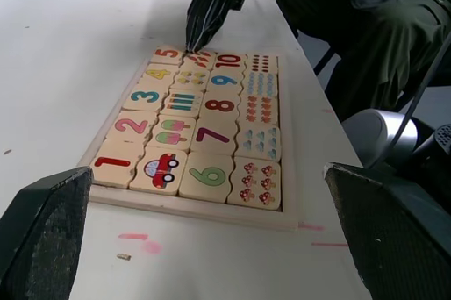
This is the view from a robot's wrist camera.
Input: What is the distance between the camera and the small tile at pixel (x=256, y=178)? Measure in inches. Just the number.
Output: 7.9
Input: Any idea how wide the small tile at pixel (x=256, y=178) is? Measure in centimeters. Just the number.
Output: 2.8
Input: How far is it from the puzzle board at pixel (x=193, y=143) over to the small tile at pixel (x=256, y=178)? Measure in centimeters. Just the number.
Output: 4.7
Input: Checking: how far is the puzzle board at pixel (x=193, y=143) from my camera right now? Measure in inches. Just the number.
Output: 8.8
